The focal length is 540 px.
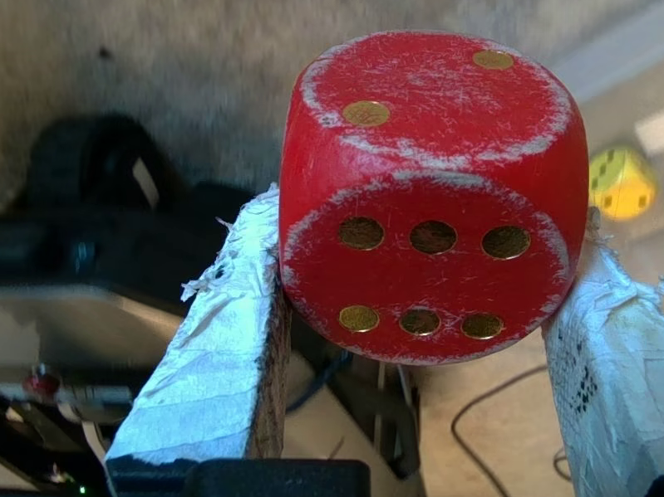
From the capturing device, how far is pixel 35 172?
1.556 ft

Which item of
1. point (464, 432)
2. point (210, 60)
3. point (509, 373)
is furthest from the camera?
point (464, 432)

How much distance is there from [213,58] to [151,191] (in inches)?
5.67

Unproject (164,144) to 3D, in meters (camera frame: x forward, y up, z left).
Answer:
(0.570, 0.108, 0.172)

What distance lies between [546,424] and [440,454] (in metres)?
0.220

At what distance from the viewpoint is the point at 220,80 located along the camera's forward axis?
50.5cm

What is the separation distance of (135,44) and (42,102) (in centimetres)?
13.4

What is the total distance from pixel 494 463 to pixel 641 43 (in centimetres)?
85.8

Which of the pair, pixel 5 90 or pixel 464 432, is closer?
pixel 5 90

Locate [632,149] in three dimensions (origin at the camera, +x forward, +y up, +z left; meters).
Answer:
(0.485, 0.093, -0.281)

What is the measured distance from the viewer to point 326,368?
439 mm

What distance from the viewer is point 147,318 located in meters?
0.370

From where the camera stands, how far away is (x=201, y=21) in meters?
0.467

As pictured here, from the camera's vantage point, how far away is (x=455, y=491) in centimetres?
114.4

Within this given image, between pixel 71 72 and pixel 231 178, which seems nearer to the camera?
pixel 71 72

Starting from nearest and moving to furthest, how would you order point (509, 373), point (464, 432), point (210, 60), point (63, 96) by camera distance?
point (210, 60) < point (63, 96) < point (509, 373) < point (464, 432)

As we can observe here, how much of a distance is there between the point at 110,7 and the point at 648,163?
508 mm

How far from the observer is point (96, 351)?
0.411 meters

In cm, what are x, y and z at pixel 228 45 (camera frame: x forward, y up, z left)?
(47.8, 18.0, 9.0)

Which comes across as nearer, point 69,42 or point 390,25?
point 390,25

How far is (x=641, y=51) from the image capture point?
1.203ft

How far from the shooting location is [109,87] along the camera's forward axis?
1.741 ft

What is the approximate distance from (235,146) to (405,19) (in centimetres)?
21.6
